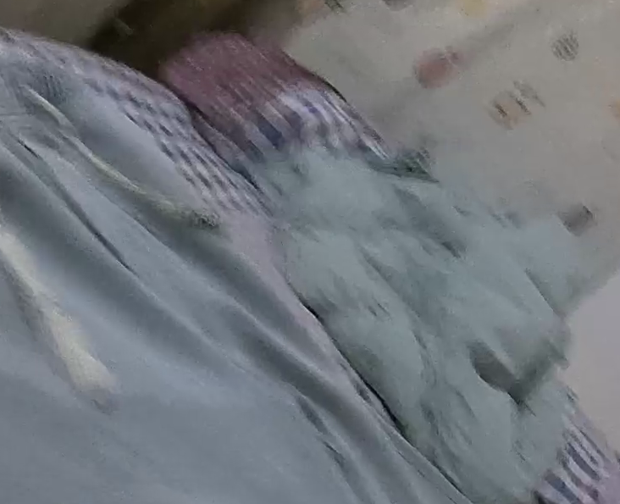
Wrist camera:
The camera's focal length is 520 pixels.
| distance the puffy jacket located at (x=418, y=312) to the surface at (x=534, y=75) | 97.3 cm |
| the puffy jacket located at (x=418, y=312) distance from lens | 77.1 cm |
| the white drawstring located at (x=54, y=312) distance to camera | 25.7 cm |
| depth to the surface at (x=409, y=24) | 140.0 cm |
| the white drawstring located at (x=54, y=312) / the surface at (x=35, y=181) distance | 8.0 cm |
| shallower of the surface at (x=204, y=294) and the surface at (x=96, y=469) | The surface at (x=96, y=469) |
| dist the surface at (x=204, y=294) to the surface at (x=93, y=157) | 13.8 cm |
| camera range gap the surface at (x=285, y=64) over the surface at (x=35, y=181) | 80.8 cm |
